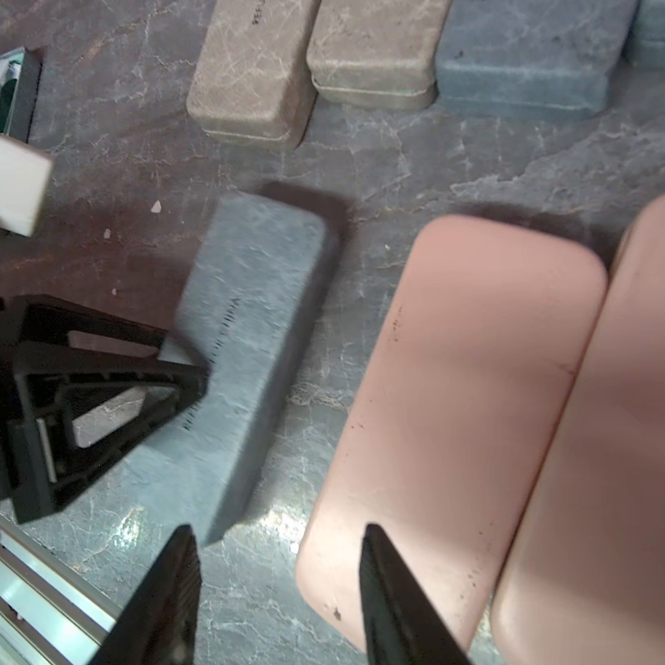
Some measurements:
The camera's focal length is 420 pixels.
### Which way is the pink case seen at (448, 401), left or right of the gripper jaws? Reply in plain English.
Right, no doubt.

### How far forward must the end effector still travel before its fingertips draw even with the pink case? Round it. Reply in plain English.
It's 7 centimeters.

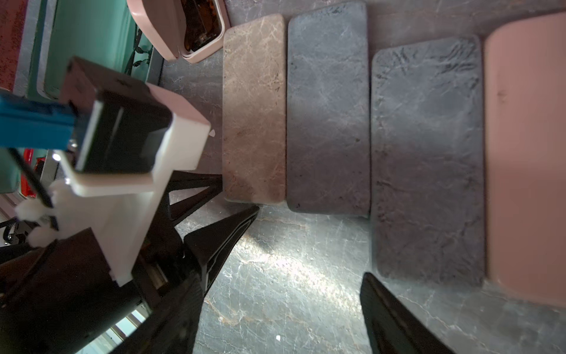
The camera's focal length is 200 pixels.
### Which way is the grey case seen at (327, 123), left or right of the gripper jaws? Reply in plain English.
Right, no doubt.

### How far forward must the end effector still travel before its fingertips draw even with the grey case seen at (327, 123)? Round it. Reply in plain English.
It's 10 centimeters.

